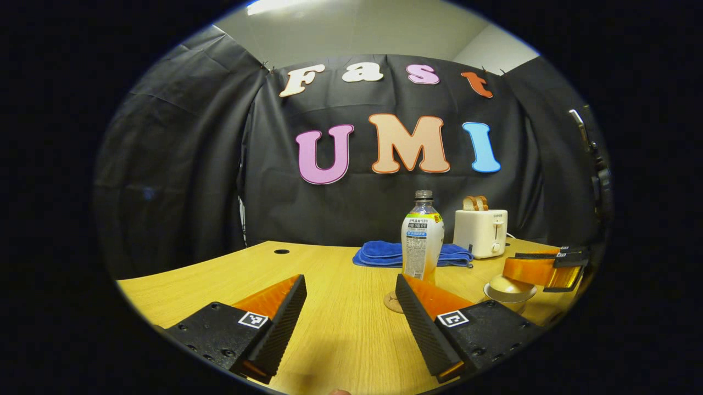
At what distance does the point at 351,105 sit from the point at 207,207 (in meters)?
0.861

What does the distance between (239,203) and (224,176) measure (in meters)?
0.154

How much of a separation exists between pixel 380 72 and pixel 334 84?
12.53 inches

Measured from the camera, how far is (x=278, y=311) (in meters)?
0.080

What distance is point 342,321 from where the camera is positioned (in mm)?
193

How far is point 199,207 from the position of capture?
49.2 cm

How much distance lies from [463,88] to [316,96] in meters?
0.930

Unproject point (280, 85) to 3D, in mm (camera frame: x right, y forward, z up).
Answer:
(-445, 830, 832)

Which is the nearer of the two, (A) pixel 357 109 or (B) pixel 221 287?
(B) pixel 221 287

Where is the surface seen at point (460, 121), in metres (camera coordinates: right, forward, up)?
(0.587, 0.713, 0.477)

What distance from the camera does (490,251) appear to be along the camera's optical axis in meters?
0.367

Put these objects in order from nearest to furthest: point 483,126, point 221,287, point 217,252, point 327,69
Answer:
point 221,287
point 217,252
point 483,126
point 327,69

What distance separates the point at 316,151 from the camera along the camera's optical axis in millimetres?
783

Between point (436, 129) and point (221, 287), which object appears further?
point (436, 129)

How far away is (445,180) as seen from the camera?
707 millimetres

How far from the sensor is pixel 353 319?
0.652 ft

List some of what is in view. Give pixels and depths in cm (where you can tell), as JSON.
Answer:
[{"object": "white toaster", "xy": [482, 232], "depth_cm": 38.9}, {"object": "folded blue towel", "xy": [384, 253], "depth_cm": 47.7}, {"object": "wooden desk", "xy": [230, 274], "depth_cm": 30.6}, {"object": "water bottle", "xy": [422, 236]}, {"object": "teacup", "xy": [511, 293]}, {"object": "round cork coaster", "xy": [392, 303], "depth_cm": 23.7}]

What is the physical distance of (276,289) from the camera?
0.109 meters
